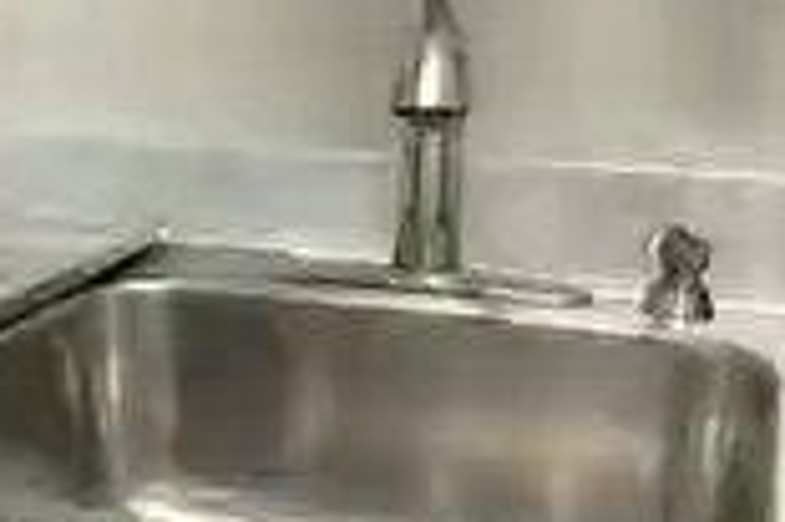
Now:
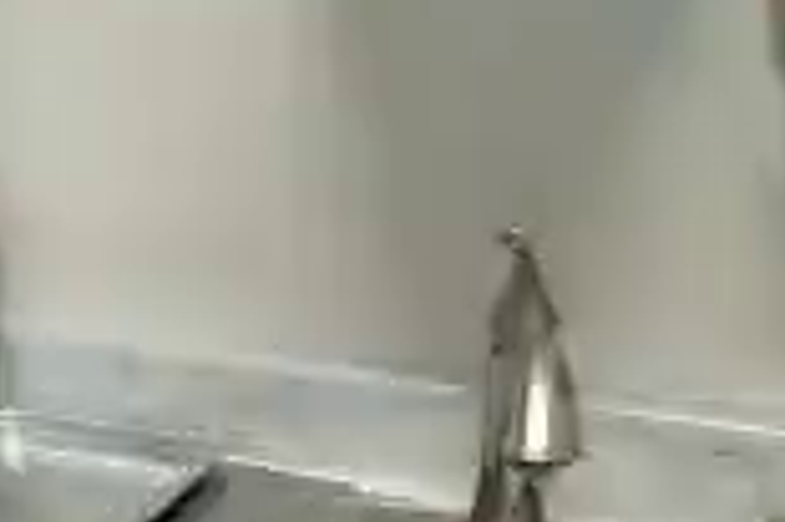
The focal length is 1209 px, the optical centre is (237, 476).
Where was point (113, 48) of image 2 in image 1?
out of view
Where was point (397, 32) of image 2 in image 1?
out of view
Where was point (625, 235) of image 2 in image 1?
out of view
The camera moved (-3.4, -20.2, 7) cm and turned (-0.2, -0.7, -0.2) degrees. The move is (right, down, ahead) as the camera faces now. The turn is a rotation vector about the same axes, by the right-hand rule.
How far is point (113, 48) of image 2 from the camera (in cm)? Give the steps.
In image 1: out of view, so can't triangulate
Depth by eye: about 92.8 cm
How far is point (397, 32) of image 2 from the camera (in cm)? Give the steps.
In image 1: out of view, so can't triangulate
Depth by eye: about 84.2 cm
